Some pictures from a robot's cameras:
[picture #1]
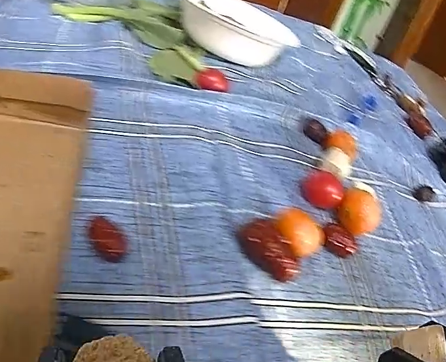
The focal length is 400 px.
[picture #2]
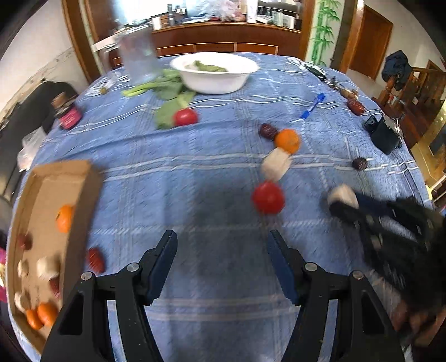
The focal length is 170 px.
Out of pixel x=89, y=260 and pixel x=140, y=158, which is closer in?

Pixel x=89, y=260.

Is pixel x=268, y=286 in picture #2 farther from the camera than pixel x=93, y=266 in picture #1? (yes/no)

No.

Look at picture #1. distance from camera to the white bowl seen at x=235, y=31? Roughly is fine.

About 408mm.

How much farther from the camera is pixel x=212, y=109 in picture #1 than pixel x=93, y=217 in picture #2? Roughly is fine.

204mm.

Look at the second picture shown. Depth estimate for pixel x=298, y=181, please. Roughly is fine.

About 183mm.

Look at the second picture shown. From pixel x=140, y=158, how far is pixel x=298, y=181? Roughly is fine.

About 199mm.

